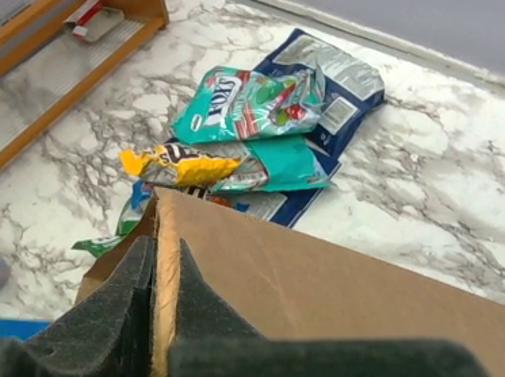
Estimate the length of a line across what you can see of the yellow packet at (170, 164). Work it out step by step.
Actual size ≈ 11.9 cm
Edges: (123, 164), (238, 164)
Size in the image = 238 - 123 = 115 px
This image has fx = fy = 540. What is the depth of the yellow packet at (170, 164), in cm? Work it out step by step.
Distance = focal length * actual size / size in the image = 540 * 11.9 / 115 = 55.9 cm
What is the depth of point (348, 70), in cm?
62.9
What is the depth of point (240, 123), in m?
0.56
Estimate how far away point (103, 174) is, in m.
0.66
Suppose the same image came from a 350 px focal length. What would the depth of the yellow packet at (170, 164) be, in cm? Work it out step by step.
Distance = focal length * actual size / size in the image = 350 * 11.9 / 115 = 36.2 cm
